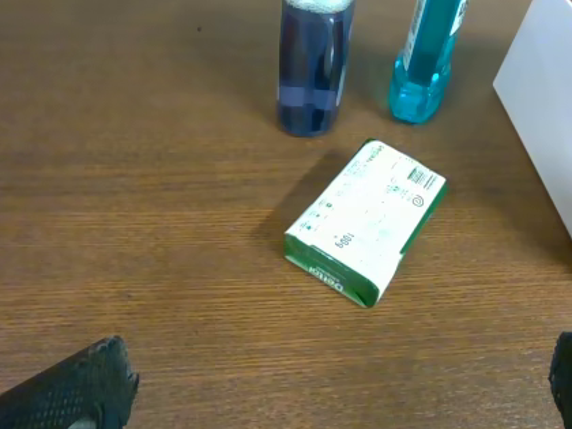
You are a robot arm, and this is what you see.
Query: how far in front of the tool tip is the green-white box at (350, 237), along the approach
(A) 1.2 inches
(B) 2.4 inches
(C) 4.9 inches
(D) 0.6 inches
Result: (C)
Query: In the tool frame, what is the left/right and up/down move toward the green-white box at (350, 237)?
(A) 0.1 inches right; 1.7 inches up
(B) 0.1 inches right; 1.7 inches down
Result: (B)
